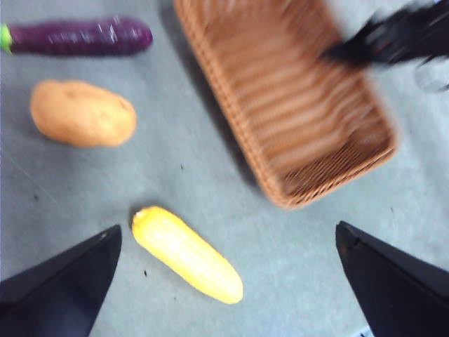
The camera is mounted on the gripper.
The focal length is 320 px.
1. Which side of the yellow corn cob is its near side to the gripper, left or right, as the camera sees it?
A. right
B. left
A
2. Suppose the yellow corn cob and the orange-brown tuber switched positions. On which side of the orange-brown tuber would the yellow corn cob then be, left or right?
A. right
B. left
B
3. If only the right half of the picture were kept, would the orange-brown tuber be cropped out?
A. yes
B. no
A
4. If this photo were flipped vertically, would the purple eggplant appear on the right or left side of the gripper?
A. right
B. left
B
